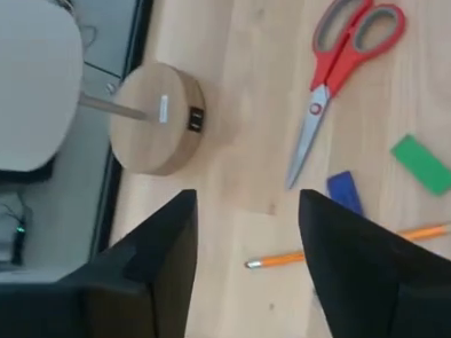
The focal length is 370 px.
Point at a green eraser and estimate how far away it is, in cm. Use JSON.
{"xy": [417, 158], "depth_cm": 27.8}
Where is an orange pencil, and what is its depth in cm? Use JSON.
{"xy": [430, 232], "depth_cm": 26.4}
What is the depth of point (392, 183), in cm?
29.1
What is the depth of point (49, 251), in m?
2.28
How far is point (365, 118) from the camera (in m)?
0.31
